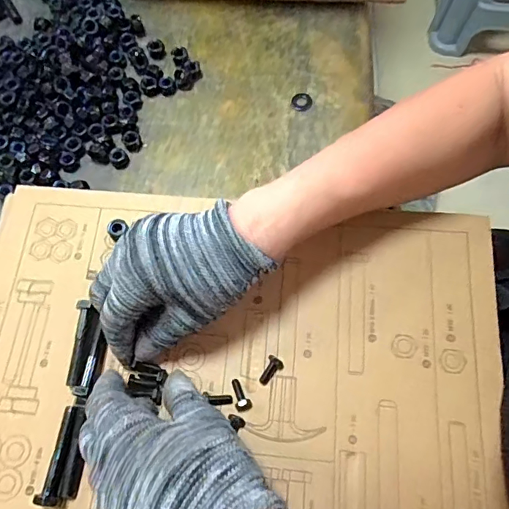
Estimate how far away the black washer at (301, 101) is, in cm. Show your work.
Edge pixels: (290, 102), (312, 102)
True size ≈ 2.1 cm
Size in the image = 312 - 290 = 22 px
Focal length ≈ 470 px
Depth = focal length * true size / size in the image = 470 * 2.1 / 22 = 44.9 cm
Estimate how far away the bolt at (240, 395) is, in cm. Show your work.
Edge pixels: (231, 380), (248, 410)
True size ≈ 2.3 cm
Size in the image = sqrt((248 - 231)^2 + (410 - 380)^2) = 34 px
Depth = focal length * true size / size in the image = 470 * 2.3 / 34 = 31.8 cm
